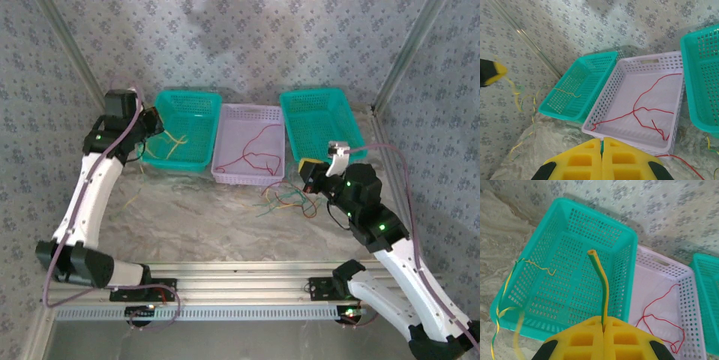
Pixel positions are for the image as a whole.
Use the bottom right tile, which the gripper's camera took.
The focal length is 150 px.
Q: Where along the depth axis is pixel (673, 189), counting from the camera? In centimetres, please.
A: 39.0 cm
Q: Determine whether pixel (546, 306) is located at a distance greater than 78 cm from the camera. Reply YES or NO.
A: NO
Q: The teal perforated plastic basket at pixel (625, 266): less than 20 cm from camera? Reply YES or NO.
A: NO
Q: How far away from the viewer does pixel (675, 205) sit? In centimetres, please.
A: 42.8 cm
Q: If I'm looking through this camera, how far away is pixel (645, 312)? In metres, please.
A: 0.470 m
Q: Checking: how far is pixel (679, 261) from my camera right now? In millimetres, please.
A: 646 mm
